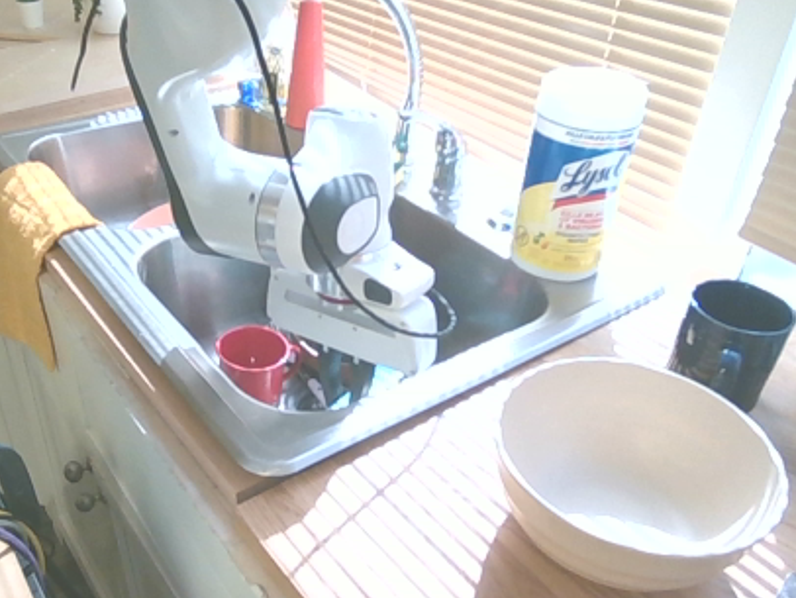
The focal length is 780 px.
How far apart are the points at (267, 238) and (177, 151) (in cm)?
10.2
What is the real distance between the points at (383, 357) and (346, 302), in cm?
6.7
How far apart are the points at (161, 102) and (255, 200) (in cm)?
11.1
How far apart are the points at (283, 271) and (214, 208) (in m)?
0.174
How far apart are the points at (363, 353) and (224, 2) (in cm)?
41.8
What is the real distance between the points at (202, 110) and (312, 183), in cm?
10.9
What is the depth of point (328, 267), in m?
0.662
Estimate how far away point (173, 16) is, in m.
0.471
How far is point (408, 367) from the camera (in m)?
0.764
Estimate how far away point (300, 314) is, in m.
0.837
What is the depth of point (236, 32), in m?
0.481
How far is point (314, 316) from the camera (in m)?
0.824
